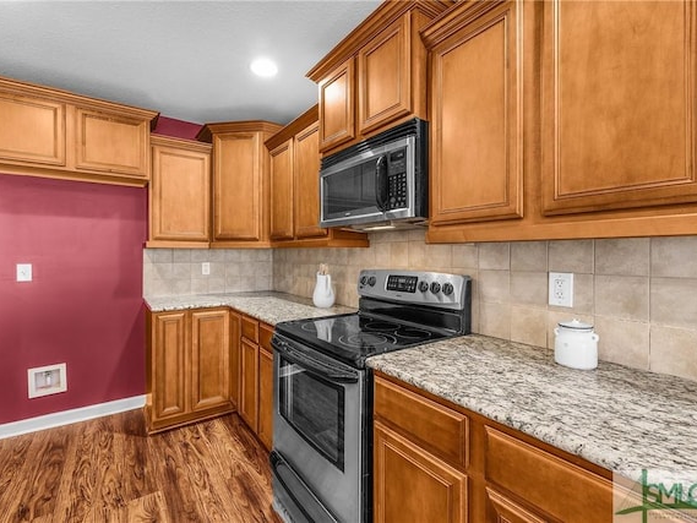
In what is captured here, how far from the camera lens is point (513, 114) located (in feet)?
3.83

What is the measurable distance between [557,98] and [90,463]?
9.72 feet

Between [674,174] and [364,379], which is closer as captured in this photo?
[674,174]

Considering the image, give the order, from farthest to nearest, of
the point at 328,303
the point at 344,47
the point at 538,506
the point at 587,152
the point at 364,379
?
the point at 328,303
the point at 344,47
the point at 364,379
the point at 587,152
the point at 538,506

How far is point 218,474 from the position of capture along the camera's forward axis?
207 cm

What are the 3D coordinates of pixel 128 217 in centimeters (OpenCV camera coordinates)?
(-178, -35, 290)

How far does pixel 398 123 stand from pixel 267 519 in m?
1.93

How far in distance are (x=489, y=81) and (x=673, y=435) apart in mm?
1116

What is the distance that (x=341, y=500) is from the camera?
1.38m

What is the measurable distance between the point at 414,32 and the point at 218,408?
268 centimetres

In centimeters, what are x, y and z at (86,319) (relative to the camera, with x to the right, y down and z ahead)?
(-201, 44, 276)

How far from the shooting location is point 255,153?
2920 millimetres

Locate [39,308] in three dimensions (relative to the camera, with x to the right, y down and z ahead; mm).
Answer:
(-2222, 335, 2591)

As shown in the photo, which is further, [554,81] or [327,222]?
[327,222]

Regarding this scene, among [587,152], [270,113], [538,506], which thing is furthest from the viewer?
[270,113]

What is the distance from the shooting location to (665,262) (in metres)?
1.10

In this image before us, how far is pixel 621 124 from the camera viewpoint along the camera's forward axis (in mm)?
921

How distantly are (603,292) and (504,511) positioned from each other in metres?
0.79

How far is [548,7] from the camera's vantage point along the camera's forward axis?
3.53ft

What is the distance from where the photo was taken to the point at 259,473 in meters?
2.09

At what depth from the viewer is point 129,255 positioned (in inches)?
114

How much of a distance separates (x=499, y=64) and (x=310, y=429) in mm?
1594
